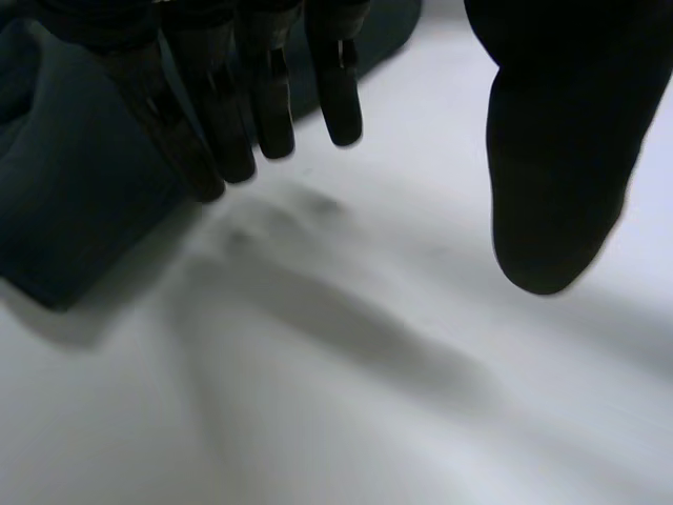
Measured in 3D, the distance from pixel 489,428 to pixel 610,357 is 14.2 cm.
Measured from the camera, pixel 489,428 is 38.7 cm away.
Pixel 162,457 is at a depth of 42.1 cm.
Seen from the camera, pixel 532,312 lies at a depth of 43.9 cm.
The z-distance from the camera to pixel 342,461 is 39.3 cm.
